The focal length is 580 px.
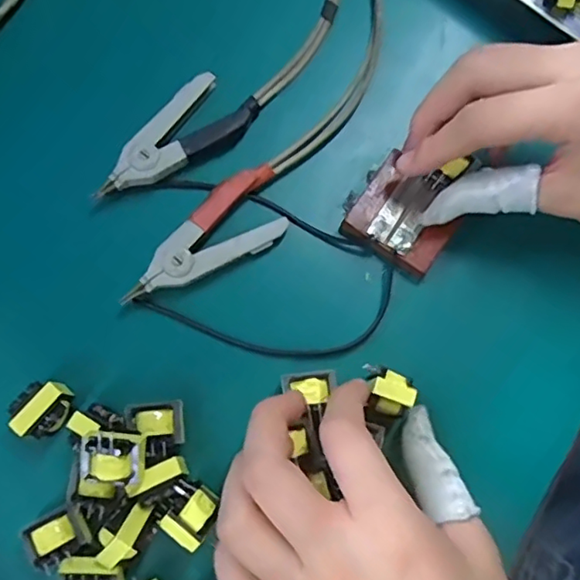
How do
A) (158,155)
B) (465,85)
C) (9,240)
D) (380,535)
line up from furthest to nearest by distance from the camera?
1. (9,240)
2. (158,155)
3. (465,85)
4. (380,535)

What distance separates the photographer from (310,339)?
0.291m

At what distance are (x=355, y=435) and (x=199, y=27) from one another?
11.32 inches

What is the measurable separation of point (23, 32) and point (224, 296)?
23.1cm

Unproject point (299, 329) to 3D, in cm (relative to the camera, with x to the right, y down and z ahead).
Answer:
(0.5, 2.0, 29.2)

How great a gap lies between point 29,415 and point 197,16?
26.8 cm

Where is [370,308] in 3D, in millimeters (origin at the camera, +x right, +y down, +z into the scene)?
(41, 9, 292)

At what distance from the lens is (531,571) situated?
1.272 feet

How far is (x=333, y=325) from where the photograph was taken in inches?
11.51

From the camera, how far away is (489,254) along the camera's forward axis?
0.968 ft

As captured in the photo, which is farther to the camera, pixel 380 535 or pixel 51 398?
pixel 51 398

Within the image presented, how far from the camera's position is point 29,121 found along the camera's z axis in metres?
0.381

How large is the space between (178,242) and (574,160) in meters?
0.179

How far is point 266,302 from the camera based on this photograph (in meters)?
0.294

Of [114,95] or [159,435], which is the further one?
[114,95]

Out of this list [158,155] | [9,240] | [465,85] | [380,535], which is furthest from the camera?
[9,240]

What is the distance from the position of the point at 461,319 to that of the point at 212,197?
140 millimetres

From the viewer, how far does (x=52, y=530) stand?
0.819 feet

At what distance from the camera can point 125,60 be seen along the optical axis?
385mm

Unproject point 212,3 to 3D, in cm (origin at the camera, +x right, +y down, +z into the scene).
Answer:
(-5.0, -18.4, 37.1)

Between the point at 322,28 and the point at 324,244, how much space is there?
0.399 ft

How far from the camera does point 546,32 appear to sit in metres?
0.308
